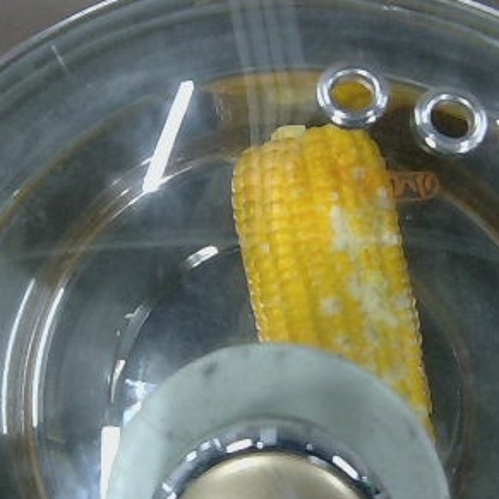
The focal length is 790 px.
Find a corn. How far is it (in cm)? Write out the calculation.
Location: (314, 208)
Opposite edges: (253, 302), (407, 271)
Size in pixels = √((407 − 253)² + (302 − 271)²) = 157 px
True size ≈ 4.9 cm
Depth = focal length × true size / size in pixels = 790 × 4.9 / 157 = 24.7 cm
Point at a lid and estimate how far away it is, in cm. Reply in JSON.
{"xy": [477, 211], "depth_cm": 24.6}
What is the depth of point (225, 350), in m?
0.160
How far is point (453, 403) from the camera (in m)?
0.274
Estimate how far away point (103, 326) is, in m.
0.281
